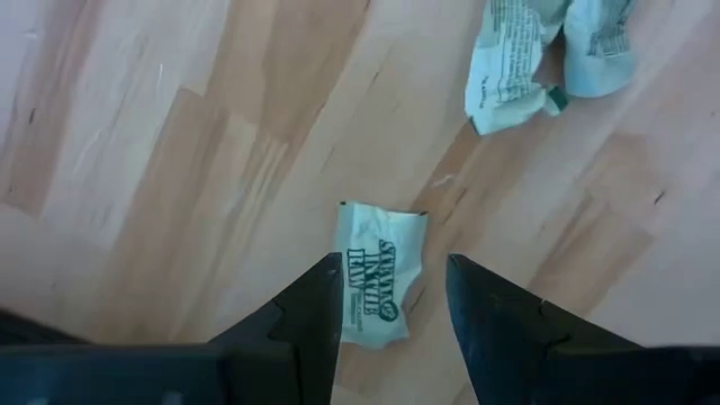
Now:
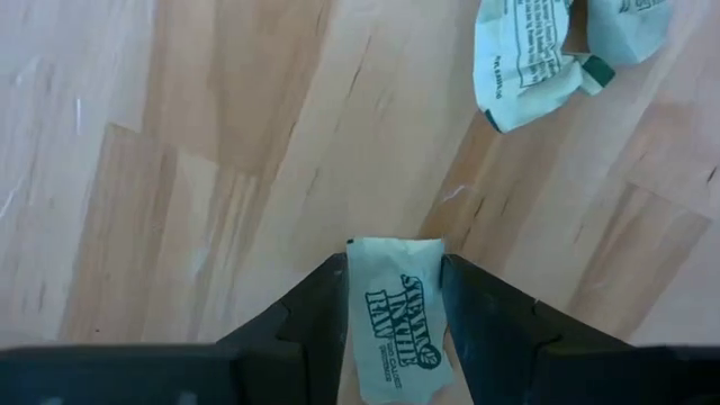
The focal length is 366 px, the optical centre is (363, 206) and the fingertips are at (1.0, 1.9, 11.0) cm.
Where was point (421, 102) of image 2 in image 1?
[424, 105]
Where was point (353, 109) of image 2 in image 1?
[370, 103]
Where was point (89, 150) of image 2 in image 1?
[162, 105]
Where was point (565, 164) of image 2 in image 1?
[536, 170]
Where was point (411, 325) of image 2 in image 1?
[379, 282]
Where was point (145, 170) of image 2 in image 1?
[202, 126]
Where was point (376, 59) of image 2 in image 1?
[393, 67]
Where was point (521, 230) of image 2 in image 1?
[492, 220]
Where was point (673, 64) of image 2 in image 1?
[634, 102]
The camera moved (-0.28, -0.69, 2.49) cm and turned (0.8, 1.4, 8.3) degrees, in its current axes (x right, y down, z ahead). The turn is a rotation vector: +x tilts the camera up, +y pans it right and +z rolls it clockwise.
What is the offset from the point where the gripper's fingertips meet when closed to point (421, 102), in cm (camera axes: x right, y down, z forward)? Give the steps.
Match in image 1: (424, 105)
Lens distortion: small
Corrected for the turn = (424, 105) rotated by (-0.8, -1.4, -8.3) degrees = (400, 104)
Disparity in x = 400 - 421 = -21 px
Pixels from centre = 400 - 363 = 37 px
Depth = (focal length × move right - pixels from centre × move ahead) / disparity = (366 × (-0.28) - 37 × 2.49) / (-21) = (-102.48 - 92.13) / (-21) = -194.61 / (-21) = 9.3 cm
Right of the camera = (x - centre x) × depth / focal length = (421 - 363) × 9.3 / 366 = 1.5 cm
Down from the camera = (y - centre y) × depth / focal length = (102 - 206) × 9.3 / 366 = -2.6 cm
Offset = (right, down, depth) - fingertips = (1.5, -2.6, 9.3) - (1.0, 1.9, 11.0) = (0.5, -4.5, -1.7) cm
Would the fingertips close on that exact spot? no
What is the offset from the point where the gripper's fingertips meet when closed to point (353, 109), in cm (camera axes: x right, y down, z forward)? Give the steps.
Match in image 1: (370, 103)
Lens distortion: small
Corrected for the turn = (370, 103) rotated by (-0.8, -1.4, -8.3) degrees = (347, 109)
Disparity in x = 347 - 353 = -6 px, too small to triangulate
Estimated depth ≈ 9.3 cm
Right of the camera = (x - centre x) × depth / focal length = (353 - 363) × 9.3 / 366 = -0.3 cm
Down from the camera = (y - centre y) × depth / focal length = (109 - 206) × 9.3 / 366 = -2.5 cm
Offset = (right, down, depth) - fingertips = (-0.3, -2.5, 9.3) - (1.0, 1.9, 11.0) = (-1.3, -4.4, -1.7) cm
Would the fingertips close on that exact spot? no
